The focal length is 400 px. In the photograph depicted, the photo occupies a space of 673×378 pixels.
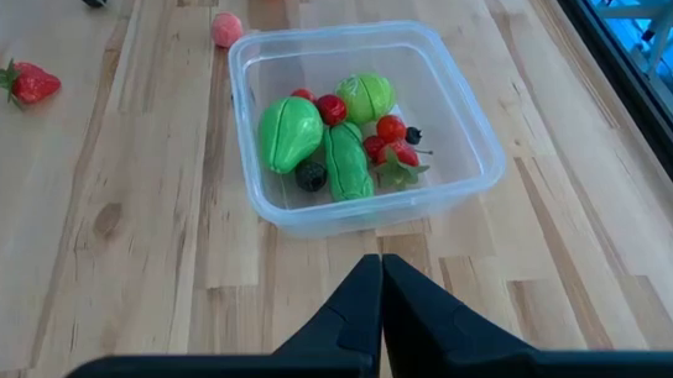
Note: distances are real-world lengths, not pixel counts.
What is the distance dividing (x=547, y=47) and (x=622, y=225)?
227 mm

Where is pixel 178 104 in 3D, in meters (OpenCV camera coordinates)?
(-0.141, -0.076, 0.365)

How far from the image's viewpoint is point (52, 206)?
302mm

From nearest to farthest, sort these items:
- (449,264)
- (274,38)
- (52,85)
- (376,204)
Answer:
(376,204) → (449,264) → (274,38) → (52,85)

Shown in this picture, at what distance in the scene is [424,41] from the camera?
1.120ft

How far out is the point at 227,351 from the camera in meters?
0.26

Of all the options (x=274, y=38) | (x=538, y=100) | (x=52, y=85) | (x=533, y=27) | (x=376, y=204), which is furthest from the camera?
(x=533, y=27)

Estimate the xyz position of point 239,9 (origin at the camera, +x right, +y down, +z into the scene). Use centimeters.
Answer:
(-10.6, -19.6, 44.6)

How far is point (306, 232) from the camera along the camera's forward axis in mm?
297

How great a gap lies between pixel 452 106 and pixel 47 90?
341 millimetres

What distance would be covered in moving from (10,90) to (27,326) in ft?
0.67

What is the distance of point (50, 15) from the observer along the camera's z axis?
0.42 m

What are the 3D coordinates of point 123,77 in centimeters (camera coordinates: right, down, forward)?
(-19.8, -10.4, 37.9)

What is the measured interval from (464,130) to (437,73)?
0.203ft

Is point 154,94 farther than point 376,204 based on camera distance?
Yes

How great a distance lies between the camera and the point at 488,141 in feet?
0.91

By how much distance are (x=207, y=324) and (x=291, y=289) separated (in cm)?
5.9

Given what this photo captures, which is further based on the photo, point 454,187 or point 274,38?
point 274,38

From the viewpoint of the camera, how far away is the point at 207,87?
0.38 meters

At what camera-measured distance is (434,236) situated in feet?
1.02

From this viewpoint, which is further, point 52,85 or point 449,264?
point 52,85

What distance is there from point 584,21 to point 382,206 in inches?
15.73

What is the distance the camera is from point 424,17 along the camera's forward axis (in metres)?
0.46
